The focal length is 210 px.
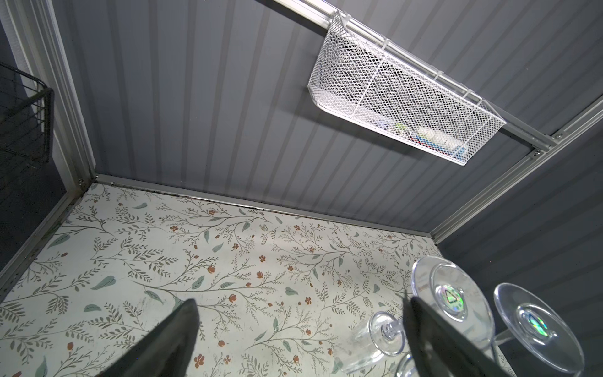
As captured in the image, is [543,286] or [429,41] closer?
[429,41]

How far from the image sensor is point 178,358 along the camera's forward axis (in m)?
0.081

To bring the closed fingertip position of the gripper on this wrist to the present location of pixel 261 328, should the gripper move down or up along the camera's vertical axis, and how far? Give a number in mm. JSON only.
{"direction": "down", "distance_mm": 209}

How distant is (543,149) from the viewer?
63.7 centimetres

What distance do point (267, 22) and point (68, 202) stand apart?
1.775 ft

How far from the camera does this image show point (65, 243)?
15.22 inches

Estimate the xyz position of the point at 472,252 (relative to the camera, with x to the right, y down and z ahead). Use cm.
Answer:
(64.6, 22.5, 79.5)

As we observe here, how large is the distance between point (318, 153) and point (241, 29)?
30.7 centimetres

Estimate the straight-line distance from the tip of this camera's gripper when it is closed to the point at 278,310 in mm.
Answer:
413

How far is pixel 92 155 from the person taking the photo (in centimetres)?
48.9

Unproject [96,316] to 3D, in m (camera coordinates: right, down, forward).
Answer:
(-0.332, 0.193, 0.340)

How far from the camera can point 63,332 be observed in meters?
0.315

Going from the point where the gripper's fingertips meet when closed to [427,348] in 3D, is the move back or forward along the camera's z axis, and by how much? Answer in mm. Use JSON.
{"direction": "back", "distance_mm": 17}

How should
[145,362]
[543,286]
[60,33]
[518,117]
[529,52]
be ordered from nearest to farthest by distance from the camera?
[145,362]
[60,33]
[529,52]
[518,117]
[543,286]

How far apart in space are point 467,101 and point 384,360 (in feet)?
1.719

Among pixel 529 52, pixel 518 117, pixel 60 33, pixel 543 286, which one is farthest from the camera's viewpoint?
pixel 543 286

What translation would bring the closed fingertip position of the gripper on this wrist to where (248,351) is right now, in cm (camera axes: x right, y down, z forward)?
(-9.7, 22.8, 29.3)

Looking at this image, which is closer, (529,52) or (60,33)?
(60,33)

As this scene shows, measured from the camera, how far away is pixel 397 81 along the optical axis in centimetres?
33.6

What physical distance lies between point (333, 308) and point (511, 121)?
65.2 centimetres

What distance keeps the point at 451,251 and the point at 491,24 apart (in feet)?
2.448

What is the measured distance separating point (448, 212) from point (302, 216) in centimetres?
60.8

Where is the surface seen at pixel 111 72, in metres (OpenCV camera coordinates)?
(-0.351, -0.202, 0.389)

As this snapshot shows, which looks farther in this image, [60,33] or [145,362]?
[60,33]

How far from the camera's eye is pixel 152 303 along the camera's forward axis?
379 millimetres

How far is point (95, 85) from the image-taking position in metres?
0.399

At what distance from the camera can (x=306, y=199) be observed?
2.251 ft
